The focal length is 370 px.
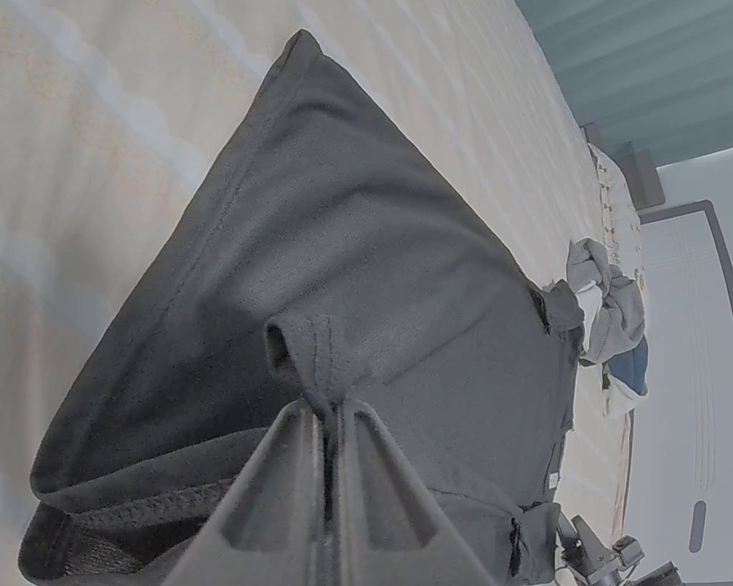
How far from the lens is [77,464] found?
0.10 meters

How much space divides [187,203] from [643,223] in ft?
6.41

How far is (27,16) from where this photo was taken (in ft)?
0.28

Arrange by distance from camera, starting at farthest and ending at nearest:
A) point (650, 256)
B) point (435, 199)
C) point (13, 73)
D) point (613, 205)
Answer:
point (650, 256)
point (613, 205)
point (435, 199)
point (13, 73)

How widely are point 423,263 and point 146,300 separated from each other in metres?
0.18

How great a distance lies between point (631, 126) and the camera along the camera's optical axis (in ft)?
4.85

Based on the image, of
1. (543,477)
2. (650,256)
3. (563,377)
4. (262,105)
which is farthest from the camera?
(650,256)

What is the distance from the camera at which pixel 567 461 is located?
547mm

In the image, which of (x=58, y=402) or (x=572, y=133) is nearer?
(x=58, y=402)

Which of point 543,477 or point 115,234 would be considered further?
point 543,477

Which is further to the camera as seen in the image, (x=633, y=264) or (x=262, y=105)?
(x=633, y=264)

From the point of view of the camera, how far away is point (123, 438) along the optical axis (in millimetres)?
115

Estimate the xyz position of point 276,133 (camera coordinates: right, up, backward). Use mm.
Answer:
(-47, 82, -177)

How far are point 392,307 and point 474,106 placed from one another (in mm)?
309

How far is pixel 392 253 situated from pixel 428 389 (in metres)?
0.10

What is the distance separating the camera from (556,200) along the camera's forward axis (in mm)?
643

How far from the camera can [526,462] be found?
15.85 inches

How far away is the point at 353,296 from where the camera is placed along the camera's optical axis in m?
0.21

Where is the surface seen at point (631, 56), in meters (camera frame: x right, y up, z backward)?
(1.140, 0.907, -1.162)

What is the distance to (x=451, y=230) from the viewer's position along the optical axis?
294 millimetres

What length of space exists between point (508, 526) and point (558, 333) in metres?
0.27

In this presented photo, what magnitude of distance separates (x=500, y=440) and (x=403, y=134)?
0.29 meters

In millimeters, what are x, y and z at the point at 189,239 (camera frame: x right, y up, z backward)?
(-74, 21, -144)
